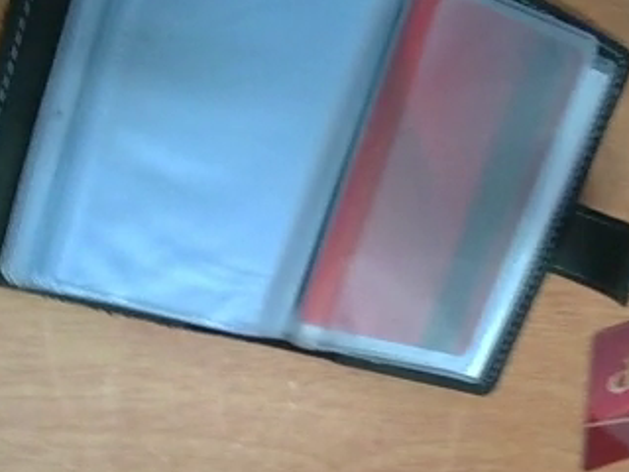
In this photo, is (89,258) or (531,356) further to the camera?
(531,356)

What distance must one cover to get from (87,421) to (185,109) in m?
0.081

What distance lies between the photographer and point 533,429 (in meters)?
0.252

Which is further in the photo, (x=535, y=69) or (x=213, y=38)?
(x=535, y=69)

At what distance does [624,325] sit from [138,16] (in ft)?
0.601

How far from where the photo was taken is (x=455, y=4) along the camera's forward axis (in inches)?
7.36

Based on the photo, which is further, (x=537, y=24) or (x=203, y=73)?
(x=537, y=24)

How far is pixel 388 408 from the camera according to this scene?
0.735 feet

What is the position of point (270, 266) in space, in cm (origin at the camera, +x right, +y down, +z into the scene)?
(-1.1, 0.8, 18.4)

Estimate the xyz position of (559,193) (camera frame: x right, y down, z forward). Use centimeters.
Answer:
(6.6, -1.1, 21.5)

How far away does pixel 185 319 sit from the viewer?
7.04 inches

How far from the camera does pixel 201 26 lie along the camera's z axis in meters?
0.163

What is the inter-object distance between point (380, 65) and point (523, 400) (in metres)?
0.122

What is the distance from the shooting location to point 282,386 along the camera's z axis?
206 millimetres

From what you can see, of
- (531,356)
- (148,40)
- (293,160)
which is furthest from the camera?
(531,356)

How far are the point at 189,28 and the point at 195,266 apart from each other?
0.052 metres

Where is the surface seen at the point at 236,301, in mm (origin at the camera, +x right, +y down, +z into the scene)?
(-19, 16, 183)

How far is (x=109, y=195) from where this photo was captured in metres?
0.164

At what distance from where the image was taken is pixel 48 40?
6.05 inches

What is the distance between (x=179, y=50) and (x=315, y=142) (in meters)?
0.038

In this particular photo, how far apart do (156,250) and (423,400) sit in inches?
3.94

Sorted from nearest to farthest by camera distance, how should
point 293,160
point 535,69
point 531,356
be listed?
1. point 293,160
2. point 535,69
3. point 531,356

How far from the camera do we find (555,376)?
0.249 metres
